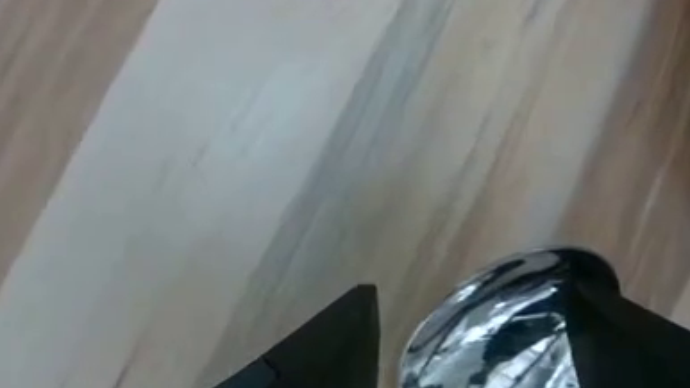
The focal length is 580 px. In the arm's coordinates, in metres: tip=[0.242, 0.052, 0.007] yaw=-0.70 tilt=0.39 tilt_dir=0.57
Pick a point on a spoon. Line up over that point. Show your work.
Spoon: at (490, 367)
Going straight down, the gripper lands at: (461, 299)
Offset right in the image ≈ 0.006 m
Offset up in the image ≈ -0.015 m
Image right, in the arm's axes = (cos(yaw), sin(yaw)) = (cos(-0.70), sin(-0.70)) = (0.765, -0.644)
Image up, in the arm's axes = (-sin(yaw), cos(yaw)) = (0.644, 0.765)
Move = offset right × image right + offset up × image up = 0.006 × (0.765, -0.644) + (-0.015) × (0.644, 0.765) = (-0.005, -0.015) m
New position = tip + move = (0.242, 0.052) + (-0.005, -0.015) = (0.237, 0.037) m
Distance to move = √((-0.005)² + (-0.015)²) = 0.016 m
Lined up to begin with (within 0.02 m)? 0.016 < 0.02, so yes
